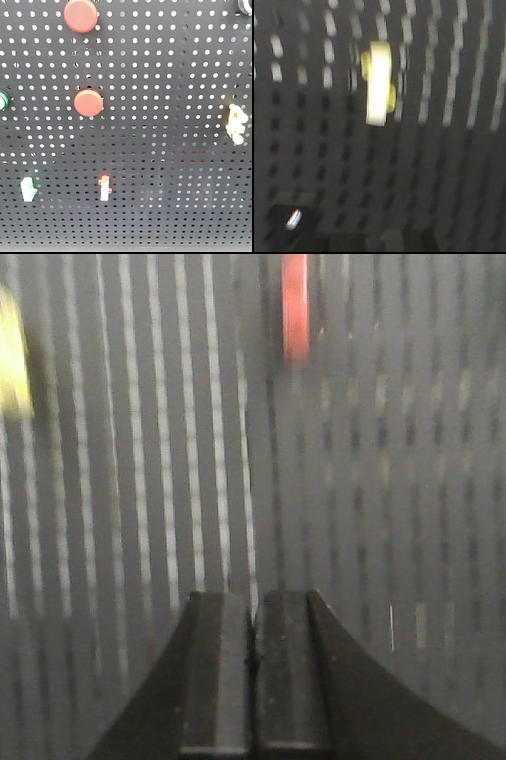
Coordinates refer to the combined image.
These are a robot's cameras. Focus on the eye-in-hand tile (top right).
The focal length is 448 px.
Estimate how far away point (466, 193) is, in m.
0.31
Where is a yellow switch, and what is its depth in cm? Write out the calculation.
Pixel: (380, 84)
Endpoints: (375, 40), (382, 125)
Apparent size = √((382 − 375)² + (125 − 40)²) = 85 px
Real size ≈ 5.4 cm
Depth = focal length × real size ÷ apparent size = 448 × 5.4 ÷ 85 = 28.5 cm
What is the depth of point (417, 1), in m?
0.28
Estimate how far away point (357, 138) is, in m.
0.30
